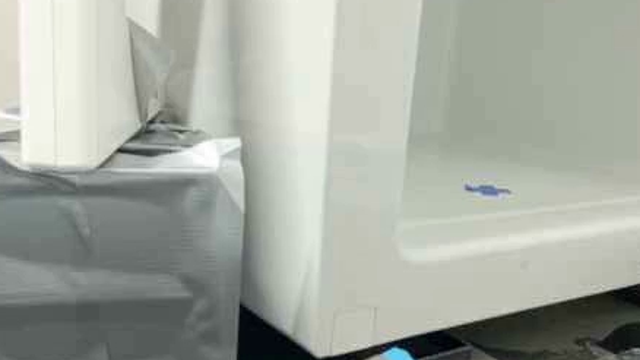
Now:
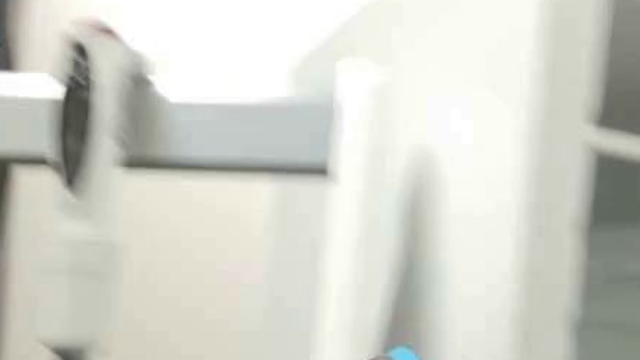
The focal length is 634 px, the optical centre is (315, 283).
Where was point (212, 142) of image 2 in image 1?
out of view
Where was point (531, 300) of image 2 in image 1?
out of view
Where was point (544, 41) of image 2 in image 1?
out of view
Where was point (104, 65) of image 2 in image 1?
out of view
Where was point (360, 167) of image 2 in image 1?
out of view
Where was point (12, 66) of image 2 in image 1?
out of view
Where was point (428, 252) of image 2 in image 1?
out of view
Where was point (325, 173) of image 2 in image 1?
out of view
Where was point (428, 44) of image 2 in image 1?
out of view
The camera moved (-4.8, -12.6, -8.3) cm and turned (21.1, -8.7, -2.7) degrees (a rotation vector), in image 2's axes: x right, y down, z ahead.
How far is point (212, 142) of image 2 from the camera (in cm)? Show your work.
Same point in image 1: out of view, so can't triangulate
Depth: about 34.3 cm
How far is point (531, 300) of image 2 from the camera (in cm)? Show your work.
Same point in image 1: out of view, so can't triangulate
Depth: about 28.4 cm
